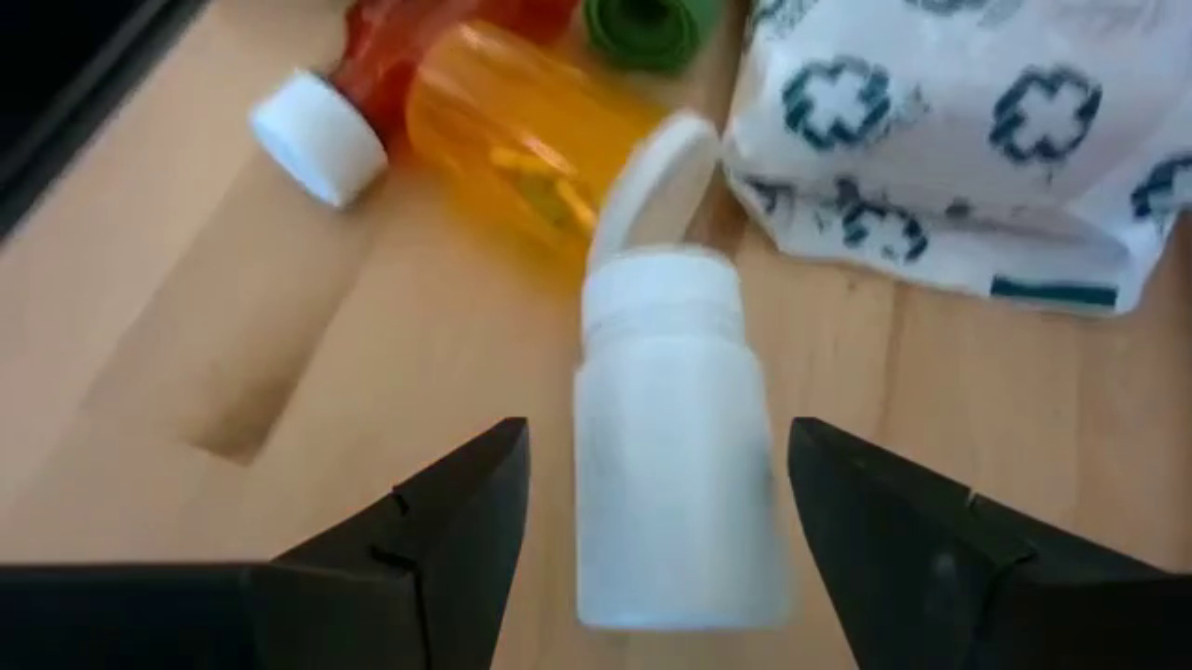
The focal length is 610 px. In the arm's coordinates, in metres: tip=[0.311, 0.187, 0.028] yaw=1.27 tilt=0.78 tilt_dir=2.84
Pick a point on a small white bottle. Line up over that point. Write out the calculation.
Small white bottle: pixel (673, 447)
Going straight down, the gripper lands at: (655, 446)
Error right in the image ≈ 0.003 m
Error up in the image ≈ 0.000 m
Image right, in the arm's axes = (cos(yaw), sin(yaw)) = (cos(1.27), sin(1.27)) = (0.296, 0.955)
Image up, in the arm's axes = (-sin(yaw), cos(yaw)) = (-0.955, 0.296)
Move = error right × image right + error up × image up = 0.003 × (0.296, 0.955) + 0.000 × (-0.955, 0.296) = (0.001, 0.003) m
Target = tip + move = (0.311, 0.187) + (0.001, 0.003) = (0.312, 0.190) m
Length of the move = √(0.001² + 0.003²) = 0.003 m
Lined up to begin with (within 0.02 m)? 0.003 < 0.02, so yes
